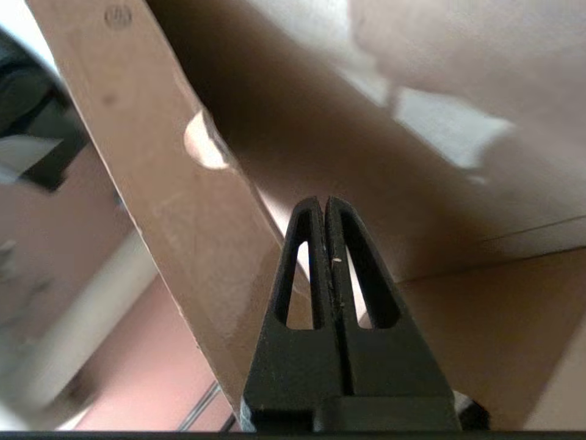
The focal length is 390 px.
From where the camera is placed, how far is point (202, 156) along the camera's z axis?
0.540 feet

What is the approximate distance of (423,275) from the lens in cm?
33.6

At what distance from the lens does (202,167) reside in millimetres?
163

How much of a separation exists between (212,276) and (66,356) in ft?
2.99

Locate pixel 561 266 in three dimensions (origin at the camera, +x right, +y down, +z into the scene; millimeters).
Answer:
(136, 24, 198)

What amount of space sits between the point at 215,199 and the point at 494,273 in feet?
0.63

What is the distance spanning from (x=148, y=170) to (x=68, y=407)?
1.04 meters

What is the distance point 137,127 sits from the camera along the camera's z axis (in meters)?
0.16

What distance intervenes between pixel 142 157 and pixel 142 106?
0.077 ft

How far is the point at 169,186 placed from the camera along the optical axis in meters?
0.16

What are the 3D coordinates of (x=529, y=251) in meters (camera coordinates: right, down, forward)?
(0.132, 0.018, 0.219)

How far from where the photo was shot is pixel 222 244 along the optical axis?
0.16 metres

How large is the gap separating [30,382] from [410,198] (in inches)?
37.51

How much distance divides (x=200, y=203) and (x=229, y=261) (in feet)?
0.09

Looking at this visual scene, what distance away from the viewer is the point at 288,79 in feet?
0.77

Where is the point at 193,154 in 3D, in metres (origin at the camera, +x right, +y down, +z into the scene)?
(-0.042, -0.028, 0.164)

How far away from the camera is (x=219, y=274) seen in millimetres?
152

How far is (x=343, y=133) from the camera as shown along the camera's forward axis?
0.800 ft
